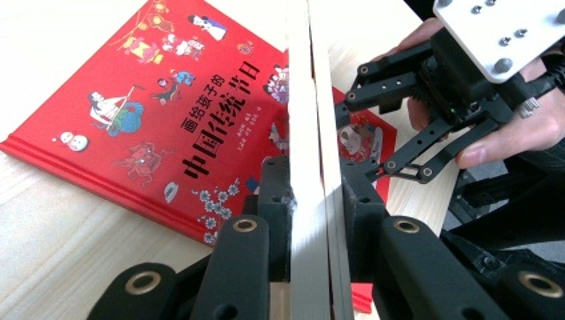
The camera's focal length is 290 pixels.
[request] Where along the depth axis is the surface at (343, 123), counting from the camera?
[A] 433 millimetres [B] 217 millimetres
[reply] B
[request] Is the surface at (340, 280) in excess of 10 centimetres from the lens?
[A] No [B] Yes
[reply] A
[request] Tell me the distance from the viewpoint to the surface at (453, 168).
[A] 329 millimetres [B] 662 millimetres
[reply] A
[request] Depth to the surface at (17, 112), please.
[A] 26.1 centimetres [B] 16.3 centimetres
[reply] B
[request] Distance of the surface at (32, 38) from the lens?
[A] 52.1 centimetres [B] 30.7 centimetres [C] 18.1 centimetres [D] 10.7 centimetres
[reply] C
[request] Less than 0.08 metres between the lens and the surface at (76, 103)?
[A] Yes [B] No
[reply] B
